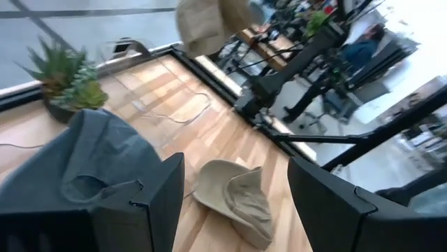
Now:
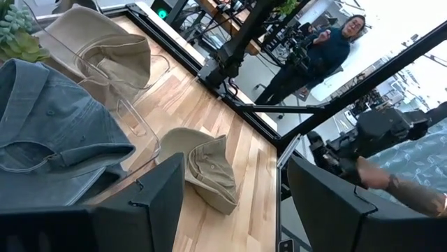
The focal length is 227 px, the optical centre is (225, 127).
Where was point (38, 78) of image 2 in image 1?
[99, 122]
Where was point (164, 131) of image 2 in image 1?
[202, 163]
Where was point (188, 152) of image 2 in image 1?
[224, 184]
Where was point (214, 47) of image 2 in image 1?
[249, 74]
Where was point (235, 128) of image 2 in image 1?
[271, 158]
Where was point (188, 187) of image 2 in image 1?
[223, 220]
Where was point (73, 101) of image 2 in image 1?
[125, 140]
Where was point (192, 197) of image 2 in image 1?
[227, 230]
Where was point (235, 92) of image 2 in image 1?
[271, 122]
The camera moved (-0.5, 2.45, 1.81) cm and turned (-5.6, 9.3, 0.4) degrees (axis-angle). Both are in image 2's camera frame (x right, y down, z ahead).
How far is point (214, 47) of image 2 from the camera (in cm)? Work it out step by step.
Same point in image 1: (249, 74)
Lens distortion: small
Without the rotation = (249, 74) rotated by (5.6, -9.3, -0.4) degrees = (212, 50)
Parallax in y = 50 − 47 = 3 px, too small to triangulate
Estimated depth ≈ 278.2 cm
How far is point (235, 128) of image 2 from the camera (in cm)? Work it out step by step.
Same point in image 1: (271, 158)
Lens distortion: small
Without the rotation = (271, 158) rotated by (5.6, -9.3, -0.4) degrees = (233, 135)
Parallax in y = 135 − 128 = 7 px, too small to triangulate
Estimated depth ≈ 80.2 cm
